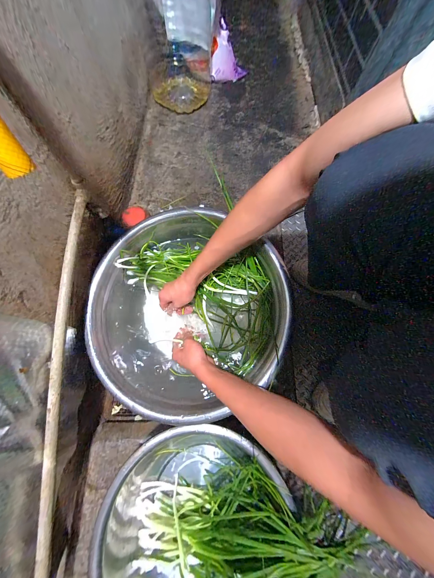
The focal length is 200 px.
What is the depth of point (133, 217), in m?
0.525
